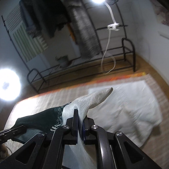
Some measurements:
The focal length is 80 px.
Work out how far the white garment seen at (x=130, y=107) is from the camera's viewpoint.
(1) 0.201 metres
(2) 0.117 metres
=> 1
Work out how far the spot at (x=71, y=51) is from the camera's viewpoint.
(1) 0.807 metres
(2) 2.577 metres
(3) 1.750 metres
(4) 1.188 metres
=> 4
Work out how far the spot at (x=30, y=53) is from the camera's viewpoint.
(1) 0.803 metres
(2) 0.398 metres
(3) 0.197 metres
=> 1
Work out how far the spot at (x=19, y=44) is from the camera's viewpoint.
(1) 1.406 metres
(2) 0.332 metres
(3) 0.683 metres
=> 3
